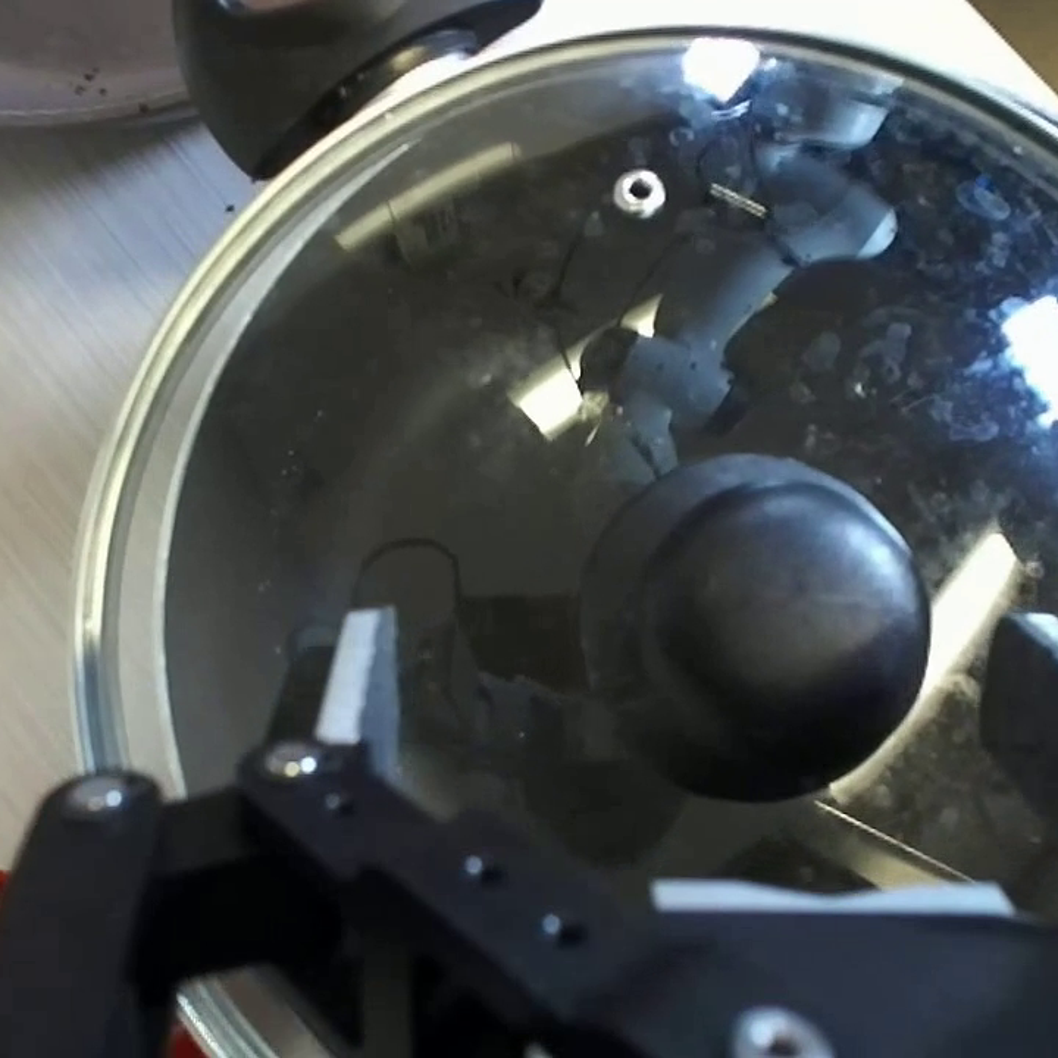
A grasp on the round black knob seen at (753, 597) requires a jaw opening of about 5.4 centimetres.
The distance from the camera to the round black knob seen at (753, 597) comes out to 16.2 centimetres.
